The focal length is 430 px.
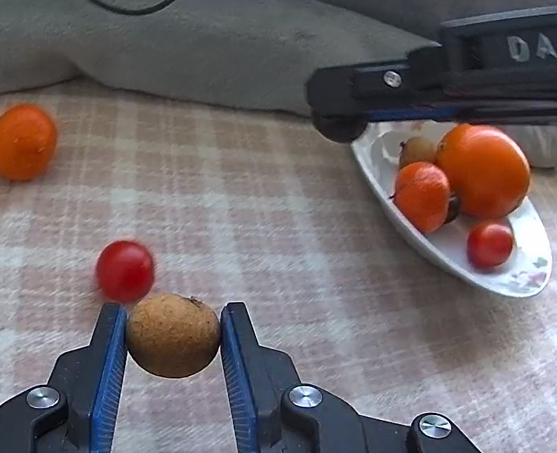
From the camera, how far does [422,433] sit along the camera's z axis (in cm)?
7.4

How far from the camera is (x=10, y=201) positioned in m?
0.168

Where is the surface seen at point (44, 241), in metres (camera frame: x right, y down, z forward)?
(-0.099, 0.007, 0.164)

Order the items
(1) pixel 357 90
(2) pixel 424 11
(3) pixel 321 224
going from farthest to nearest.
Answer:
(2) pixel 424 11 → (3) pixel 321 224 → (1) pixel 357 90

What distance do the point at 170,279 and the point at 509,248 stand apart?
8.48 inches

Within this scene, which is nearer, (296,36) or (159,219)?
(159,219)

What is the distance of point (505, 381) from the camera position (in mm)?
219

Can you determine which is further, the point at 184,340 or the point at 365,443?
the point at 184,340

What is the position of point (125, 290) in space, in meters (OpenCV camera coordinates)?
(-0.057, 0.025, 0.154)

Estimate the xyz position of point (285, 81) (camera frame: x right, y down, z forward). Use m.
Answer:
(0.007, -0.097, 0.284)

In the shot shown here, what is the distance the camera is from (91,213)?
184 mm

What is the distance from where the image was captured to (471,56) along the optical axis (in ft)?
0.327

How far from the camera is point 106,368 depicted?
0.087 m

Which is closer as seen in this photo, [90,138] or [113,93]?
[90,138]

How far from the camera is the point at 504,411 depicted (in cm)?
20.3

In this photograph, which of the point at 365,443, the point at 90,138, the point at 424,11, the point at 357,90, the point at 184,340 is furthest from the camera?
the point at 424,11

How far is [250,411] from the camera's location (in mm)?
79

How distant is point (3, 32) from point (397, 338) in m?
0.269

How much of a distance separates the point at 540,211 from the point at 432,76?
35.7 cm

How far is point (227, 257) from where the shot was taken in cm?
20.1

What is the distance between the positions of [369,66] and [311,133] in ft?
0.510

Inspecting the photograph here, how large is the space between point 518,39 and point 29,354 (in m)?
0.180

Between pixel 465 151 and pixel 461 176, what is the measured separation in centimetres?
1.7
